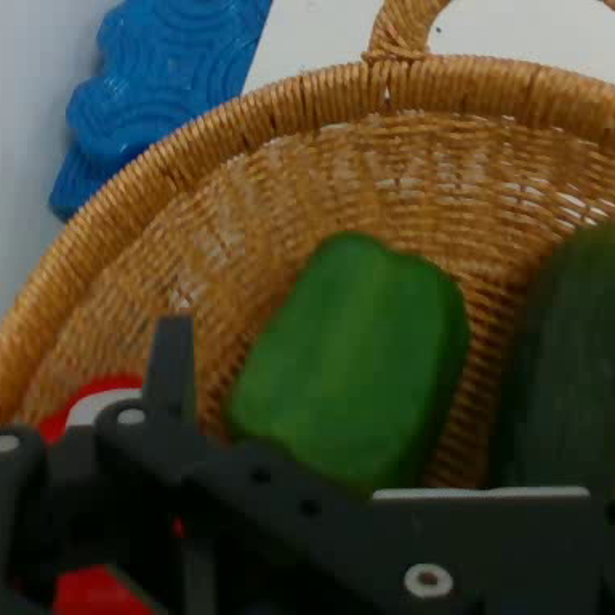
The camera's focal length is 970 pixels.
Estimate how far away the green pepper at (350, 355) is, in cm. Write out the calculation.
Actual size ≈ 5.7 cm
Endpoints: (271, 319), (449, 401)
Size in pixels = √((449 - 271)² + (401 - 319)²) = 196 px
Distance from the camera = focal length · actual size / size in pixels = 970 · 5.7 / 196 = 28.2 cm
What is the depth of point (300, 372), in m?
0.276
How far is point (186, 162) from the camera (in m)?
0.319
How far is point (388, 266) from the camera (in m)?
0.286
